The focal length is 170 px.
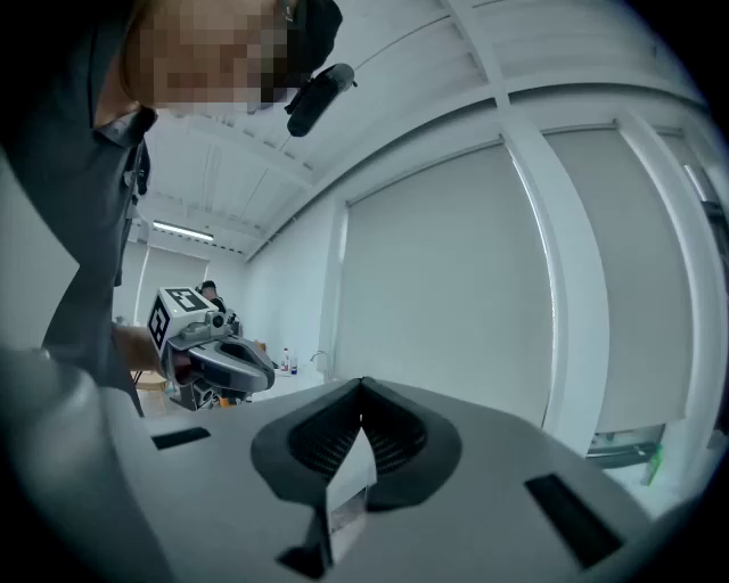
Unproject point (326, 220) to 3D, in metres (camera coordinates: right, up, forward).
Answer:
(-0.404, 0.745, 1.710)

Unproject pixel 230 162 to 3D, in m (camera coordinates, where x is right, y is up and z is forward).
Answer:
(-1.515, 1.456, 1.362)

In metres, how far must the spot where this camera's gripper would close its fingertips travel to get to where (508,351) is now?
0.983

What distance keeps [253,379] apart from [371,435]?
0.465 ft

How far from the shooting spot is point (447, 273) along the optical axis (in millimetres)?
993

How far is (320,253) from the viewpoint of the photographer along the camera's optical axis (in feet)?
5.429

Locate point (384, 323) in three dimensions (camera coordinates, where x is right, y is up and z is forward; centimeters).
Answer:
(14.5, -24.4, 123.5)

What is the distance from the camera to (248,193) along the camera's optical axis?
188.8 centimetres

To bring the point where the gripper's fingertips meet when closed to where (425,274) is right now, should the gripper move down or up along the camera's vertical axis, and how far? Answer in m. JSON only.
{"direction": "up", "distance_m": 0.157}

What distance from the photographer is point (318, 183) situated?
64.11 inches

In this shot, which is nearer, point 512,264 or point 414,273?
point 512,264

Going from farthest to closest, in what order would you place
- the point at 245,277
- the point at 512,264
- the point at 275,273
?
1. the point at 245,277
2. the point at 275,273
3. the point at 512,264

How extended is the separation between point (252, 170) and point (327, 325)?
1.980m

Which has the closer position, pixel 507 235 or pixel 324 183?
pixel 507 235

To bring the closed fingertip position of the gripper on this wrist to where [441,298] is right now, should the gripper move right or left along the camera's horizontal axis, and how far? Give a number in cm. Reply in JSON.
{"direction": "right", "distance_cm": 47.7}

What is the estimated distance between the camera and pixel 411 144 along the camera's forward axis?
1114 mm

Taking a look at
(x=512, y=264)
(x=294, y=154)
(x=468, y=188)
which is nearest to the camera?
(x=512, y=264)

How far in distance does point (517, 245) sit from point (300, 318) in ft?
6.121

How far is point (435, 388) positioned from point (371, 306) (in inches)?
28.90

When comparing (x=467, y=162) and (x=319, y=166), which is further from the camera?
(x=319, y=166)

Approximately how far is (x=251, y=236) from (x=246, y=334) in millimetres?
2024

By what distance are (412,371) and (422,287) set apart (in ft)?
1.813

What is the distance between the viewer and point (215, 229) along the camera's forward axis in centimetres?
264.3

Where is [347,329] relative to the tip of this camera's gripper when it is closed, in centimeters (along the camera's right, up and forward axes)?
(-13.8, -28.8, 136.6)

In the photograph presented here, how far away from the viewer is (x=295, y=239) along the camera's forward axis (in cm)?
214.5

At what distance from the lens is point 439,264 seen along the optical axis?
1.038 meters

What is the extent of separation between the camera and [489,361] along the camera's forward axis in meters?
0.750
